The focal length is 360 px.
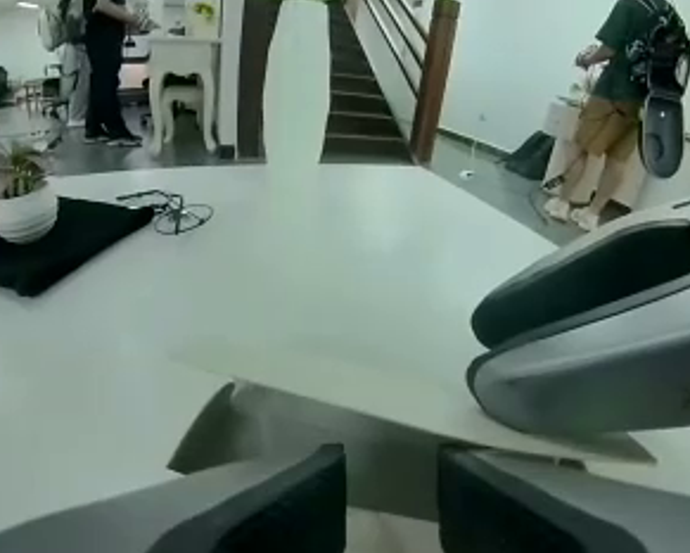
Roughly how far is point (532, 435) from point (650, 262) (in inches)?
3.22

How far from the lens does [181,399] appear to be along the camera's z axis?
16.6 cm

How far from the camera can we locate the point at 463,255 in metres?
0.326

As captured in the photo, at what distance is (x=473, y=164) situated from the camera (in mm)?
2934

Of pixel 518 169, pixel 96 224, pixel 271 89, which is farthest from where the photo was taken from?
pixel 518 169

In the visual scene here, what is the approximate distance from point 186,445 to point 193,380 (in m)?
0.039

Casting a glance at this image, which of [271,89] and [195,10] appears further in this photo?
[195,10]

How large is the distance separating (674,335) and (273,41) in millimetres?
406

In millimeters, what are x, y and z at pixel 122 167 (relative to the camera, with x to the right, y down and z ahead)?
(-1446, -690, 2097)

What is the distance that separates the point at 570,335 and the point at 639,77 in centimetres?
214.6

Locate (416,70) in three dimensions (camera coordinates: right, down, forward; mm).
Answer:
(567, -1735, 2697)

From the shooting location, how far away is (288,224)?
0.346 metres

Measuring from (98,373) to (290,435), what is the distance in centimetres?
11.0

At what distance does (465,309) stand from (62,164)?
2892 millimetres

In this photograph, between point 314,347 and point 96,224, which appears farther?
point 96,224

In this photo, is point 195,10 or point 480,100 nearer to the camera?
point 195,10

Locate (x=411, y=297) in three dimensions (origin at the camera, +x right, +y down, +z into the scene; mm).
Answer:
(48, 16, 258)

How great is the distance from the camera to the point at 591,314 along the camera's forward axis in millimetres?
88

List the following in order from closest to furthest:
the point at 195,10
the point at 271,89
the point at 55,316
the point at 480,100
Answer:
the point at 55,316, the point at 271,89, the point at 195,10, the point at 480,100

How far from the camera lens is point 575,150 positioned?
1844 mm

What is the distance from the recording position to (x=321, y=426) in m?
0.160

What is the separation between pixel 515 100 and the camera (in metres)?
2.961

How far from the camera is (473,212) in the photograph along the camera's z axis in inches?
17.13
